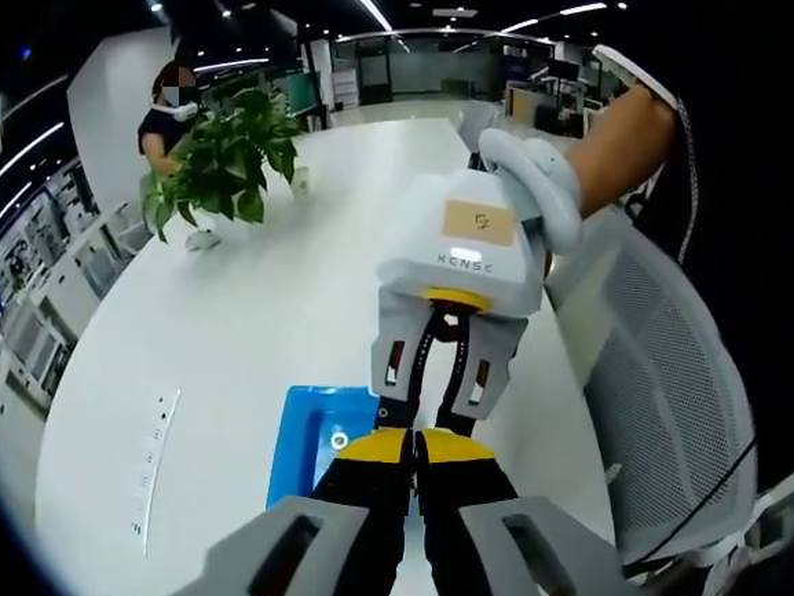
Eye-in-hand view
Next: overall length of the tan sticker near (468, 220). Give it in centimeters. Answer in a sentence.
I'd say 2.4 centimeters.

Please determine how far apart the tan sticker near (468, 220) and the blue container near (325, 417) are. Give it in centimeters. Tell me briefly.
Roughly 29.0 centimeters.

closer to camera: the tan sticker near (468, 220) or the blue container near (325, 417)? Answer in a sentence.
The tan sticker is in front.

